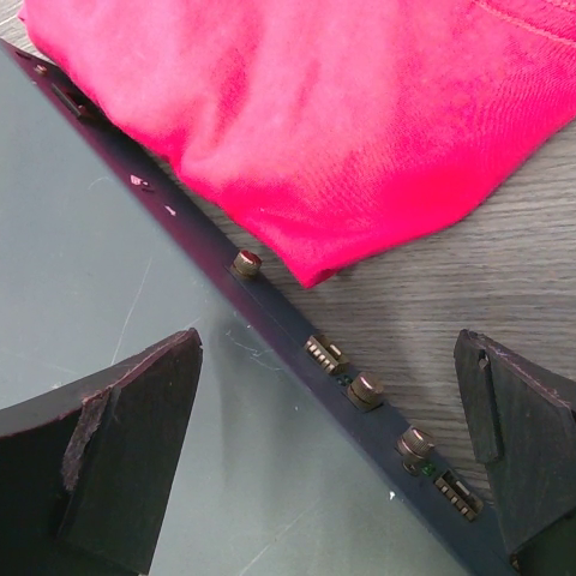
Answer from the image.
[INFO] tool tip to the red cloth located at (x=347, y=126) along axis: 0.071 meters.
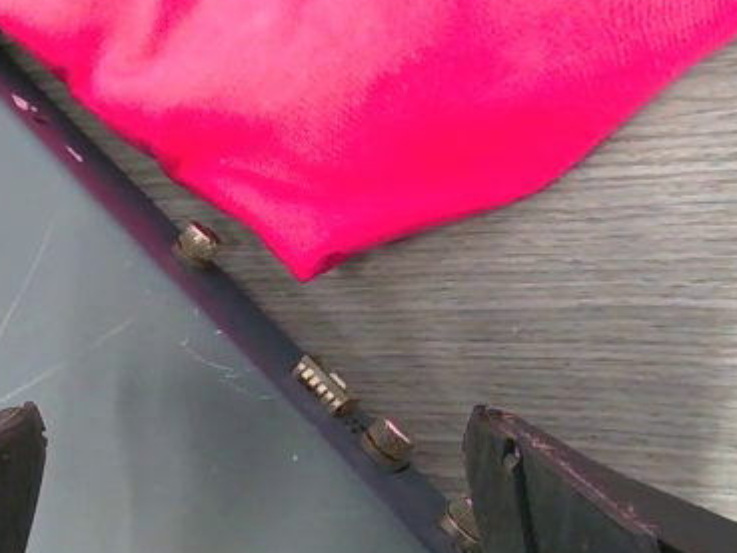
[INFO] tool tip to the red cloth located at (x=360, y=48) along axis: 0.087 meters.
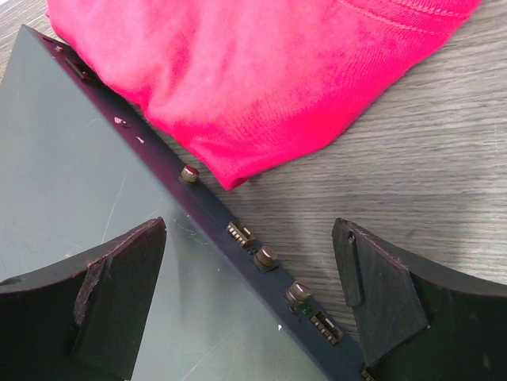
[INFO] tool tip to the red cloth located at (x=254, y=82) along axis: 0.071 meters.
